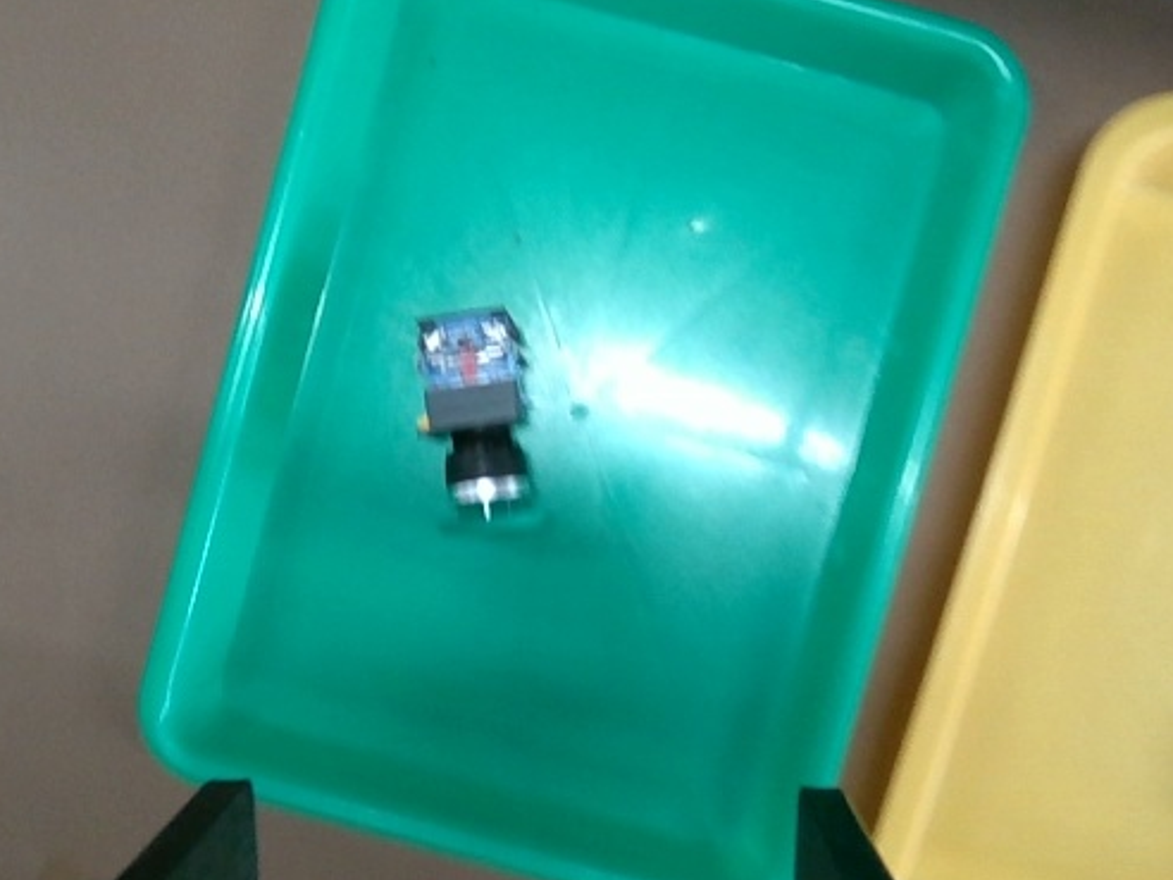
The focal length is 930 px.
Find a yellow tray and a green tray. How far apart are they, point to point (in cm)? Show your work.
Yellow tray: at (1147, 614), depth ~ 35.0 cm
Green tray: at (718, 172), depth ~ 34.8 cm
Gap in the image plane ~ 23.5 cm
Depth gap = 35.0 - 34.8 = 0.2 cm
Straight-line distance = sqrt(gap in the image plane**2 + depth gap**2) = sqrt(23.5**2 + 0.2**2) = 23.5 cm
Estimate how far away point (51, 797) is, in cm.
35.9
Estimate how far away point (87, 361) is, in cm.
35.4
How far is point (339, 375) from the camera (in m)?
0.35
